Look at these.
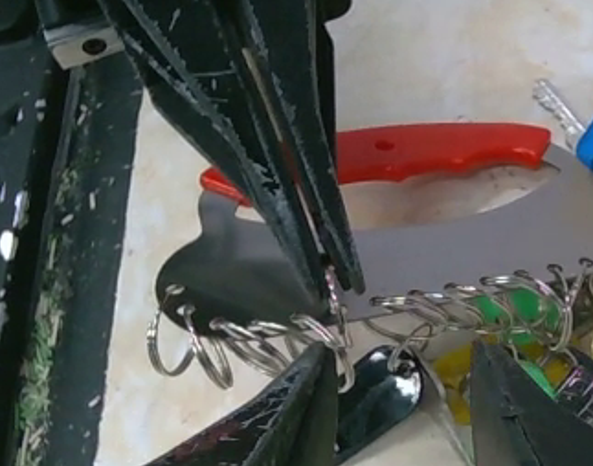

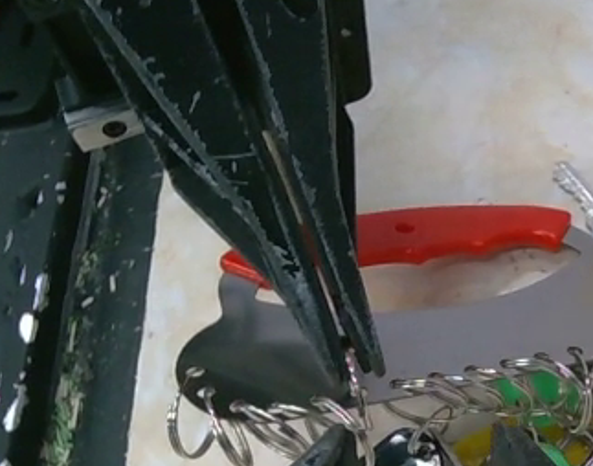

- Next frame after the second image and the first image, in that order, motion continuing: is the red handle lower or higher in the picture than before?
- Higher
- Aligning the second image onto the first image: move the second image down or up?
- Up
